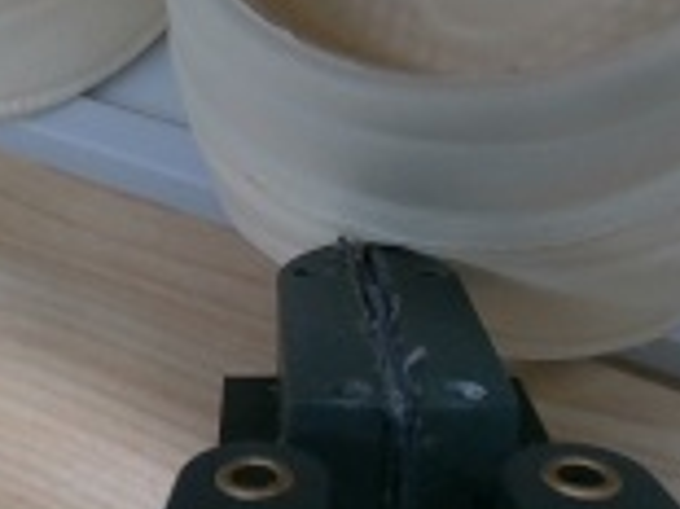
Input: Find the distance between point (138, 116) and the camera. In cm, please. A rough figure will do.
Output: 16 centimetres.
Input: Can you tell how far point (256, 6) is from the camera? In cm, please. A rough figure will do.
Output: 11 centimetres.
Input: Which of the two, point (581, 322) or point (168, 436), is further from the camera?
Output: Point (168, 436).
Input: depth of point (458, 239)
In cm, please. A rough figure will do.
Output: 9 centimetres.
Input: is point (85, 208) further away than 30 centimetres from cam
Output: No.
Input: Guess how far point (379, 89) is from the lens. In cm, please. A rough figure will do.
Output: 10 centimetres.
